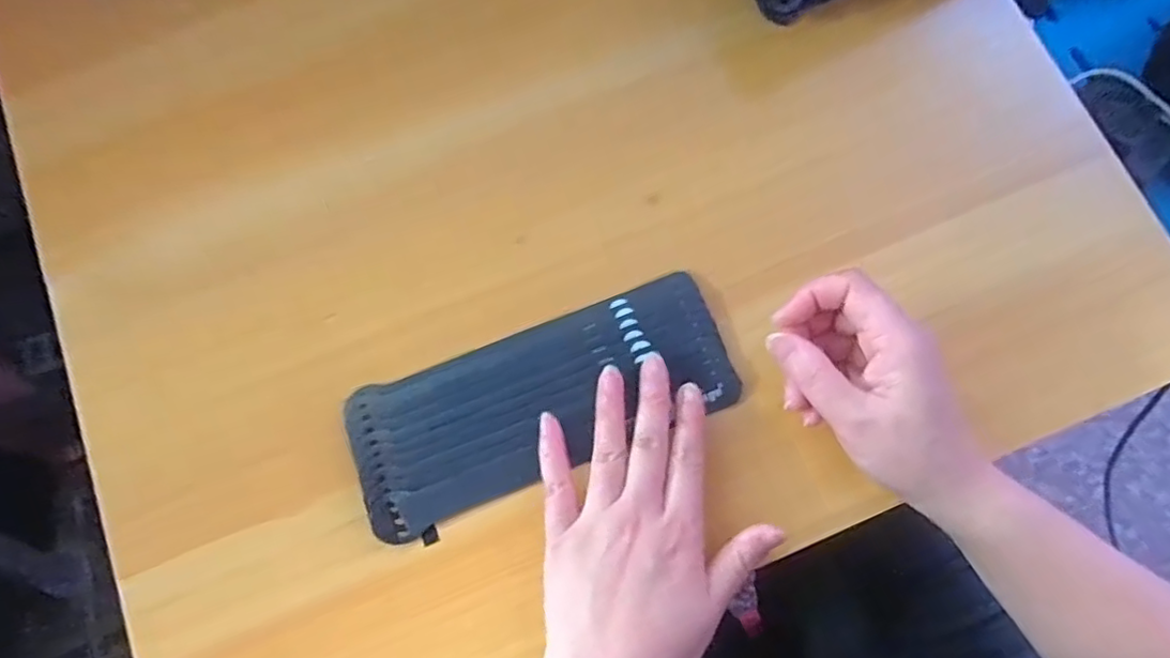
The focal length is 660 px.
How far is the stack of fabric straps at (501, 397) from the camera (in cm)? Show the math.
Edges: (360, 477), (725, 341)
Real span ~ 20.9 cm
Apparent span = sqrt((725 - 360)**2 + (477 - 341)**2) = 390 px
Distance from the camera = focal length * real span / apparent span = 660 * 20.9 / 390 = 35.4 cm
